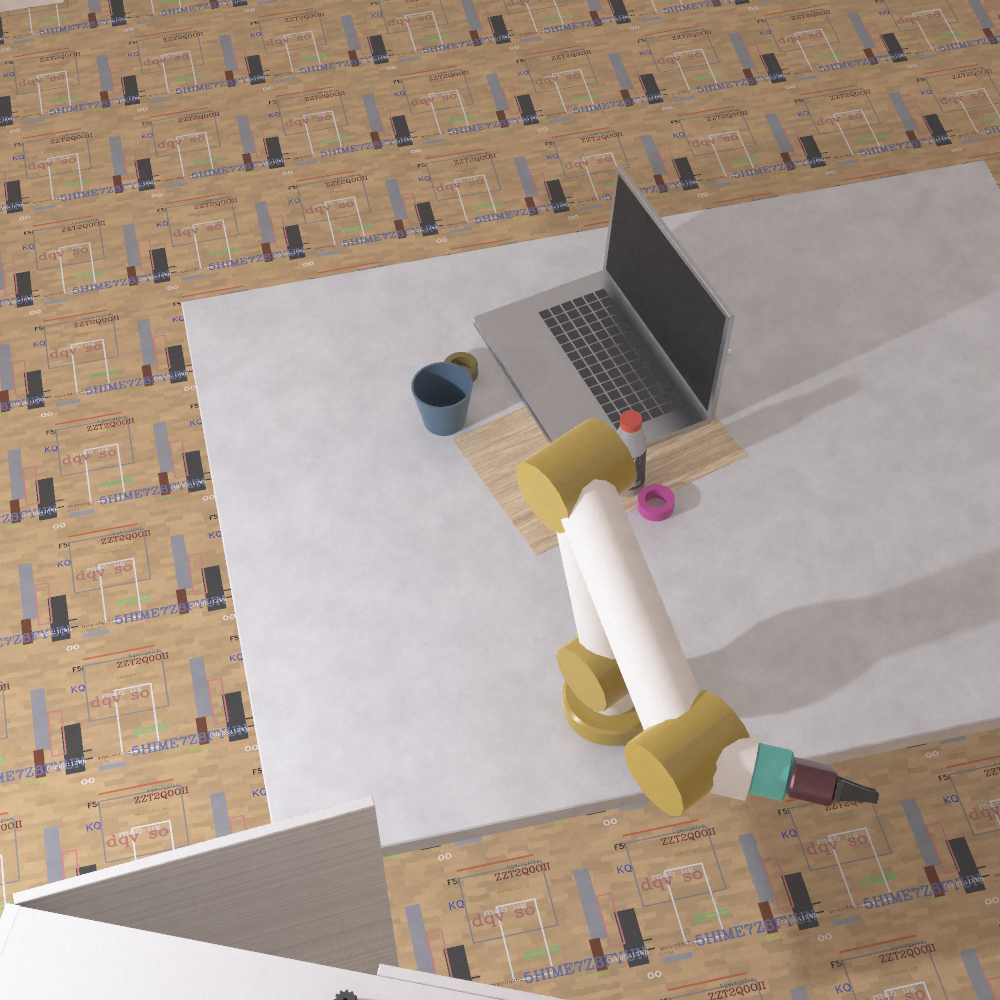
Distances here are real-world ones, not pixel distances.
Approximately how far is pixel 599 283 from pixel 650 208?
0.223 metres

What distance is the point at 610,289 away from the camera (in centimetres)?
314.8

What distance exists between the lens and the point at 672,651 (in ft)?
7.452

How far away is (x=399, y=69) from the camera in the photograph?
4.446 metres

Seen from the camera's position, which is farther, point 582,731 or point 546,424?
point 546,424

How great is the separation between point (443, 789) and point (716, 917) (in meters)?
0.747

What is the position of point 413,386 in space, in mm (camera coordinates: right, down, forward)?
(-124, -163, 2953)

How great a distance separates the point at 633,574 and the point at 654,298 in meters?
0.820

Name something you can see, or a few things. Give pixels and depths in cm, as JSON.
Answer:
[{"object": "cup", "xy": [442, 397], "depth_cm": 301.9}]

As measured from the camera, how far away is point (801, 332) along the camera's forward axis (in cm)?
310.0

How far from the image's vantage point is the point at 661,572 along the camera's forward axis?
9.293 feet

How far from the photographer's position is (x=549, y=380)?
3.037 meters

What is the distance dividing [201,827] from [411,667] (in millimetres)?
738

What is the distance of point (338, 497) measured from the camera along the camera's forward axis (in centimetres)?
292.9

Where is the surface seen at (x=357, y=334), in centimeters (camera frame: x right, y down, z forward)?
(-21.6, -25.1, 312.2)

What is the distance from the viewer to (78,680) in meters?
3.495

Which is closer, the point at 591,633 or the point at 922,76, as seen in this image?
the point at 591,633

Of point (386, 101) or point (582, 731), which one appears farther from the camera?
point (386, 101)
